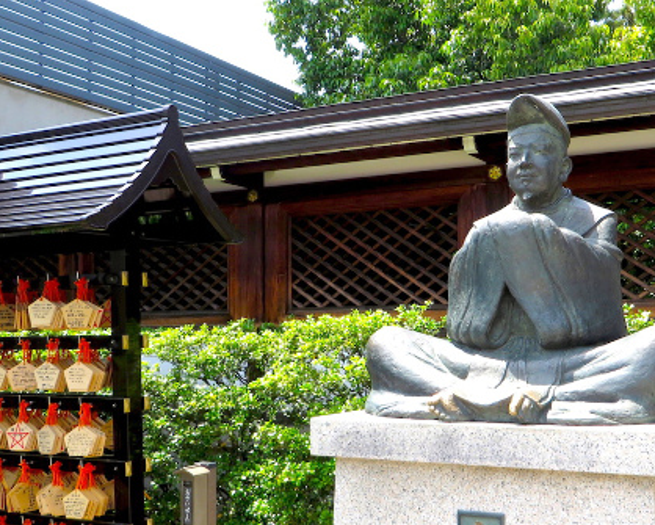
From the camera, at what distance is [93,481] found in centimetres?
480

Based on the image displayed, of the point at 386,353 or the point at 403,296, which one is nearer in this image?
the point at 386,353

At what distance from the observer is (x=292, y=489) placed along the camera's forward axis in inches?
210

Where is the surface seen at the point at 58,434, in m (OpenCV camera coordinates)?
(-1.63, 1.05, 4.90)

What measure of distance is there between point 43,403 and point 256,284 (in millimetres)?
3577

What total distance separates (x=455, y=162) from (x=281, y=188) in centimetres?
189

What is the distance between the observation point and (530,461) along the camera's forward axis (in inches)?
132

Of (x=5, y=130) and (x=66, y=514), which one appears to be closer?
(x=66, y=514)

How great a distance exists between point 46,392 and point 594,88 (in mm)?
4878

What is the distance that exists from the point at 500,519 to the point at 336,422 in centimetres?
88

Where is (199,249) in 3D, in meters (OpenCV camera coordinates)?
(-1.41, -0.14, 9.01)

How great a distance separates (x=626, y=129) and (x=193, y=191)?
11.7ft

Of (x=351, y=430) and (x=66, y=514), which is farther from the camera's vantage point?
(x=66, y=514)

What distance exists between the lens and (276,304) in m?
8.28

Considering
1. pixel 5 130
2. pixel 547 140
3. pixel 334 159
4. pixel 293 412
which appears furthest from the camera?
pixel 5 130

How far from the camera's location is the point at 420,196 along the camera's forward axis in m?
7.62

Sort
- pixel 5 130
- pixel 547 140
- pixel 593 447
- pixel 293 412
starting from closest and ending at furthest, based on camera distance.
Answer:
pixel 593 447 → pixel 547 140 → pixel 293 412 → pixel 5 130

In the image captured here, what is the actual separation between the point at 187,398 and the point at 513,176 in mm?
3362

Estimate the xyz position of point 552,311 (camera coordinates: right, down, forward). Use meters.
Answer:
(1.10, 0.24, 3.86)

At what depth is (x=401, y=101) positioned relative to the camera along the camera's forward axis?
768cm

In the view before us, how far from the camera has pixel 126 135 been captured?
16.1 ft

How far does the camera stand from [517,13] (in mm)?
14262

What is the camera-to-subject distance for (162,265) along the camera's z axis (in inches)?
368
